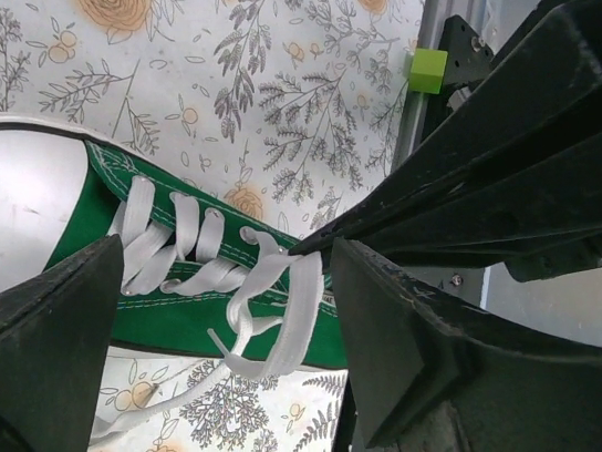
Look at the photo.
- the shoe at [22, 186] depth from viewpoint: 18cm.
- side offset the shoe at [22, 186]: Left 8cm.
